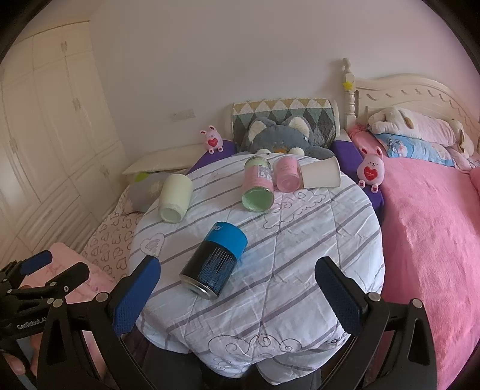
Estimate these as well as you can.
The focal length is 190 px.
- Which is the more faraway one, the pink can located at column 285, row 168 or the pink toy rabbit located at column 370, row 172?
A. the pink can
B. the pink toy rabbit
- B
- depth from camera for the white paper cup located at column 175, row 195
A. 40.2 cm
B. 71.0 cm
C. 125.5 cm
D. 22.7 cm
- A
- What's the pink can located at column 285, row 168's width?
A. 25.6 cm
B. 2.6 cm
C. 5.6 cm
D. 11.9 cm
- C
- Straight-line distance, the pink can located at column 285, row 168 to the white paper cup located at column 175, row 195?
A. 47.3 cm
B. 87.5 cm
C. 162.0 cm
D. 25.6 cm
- D
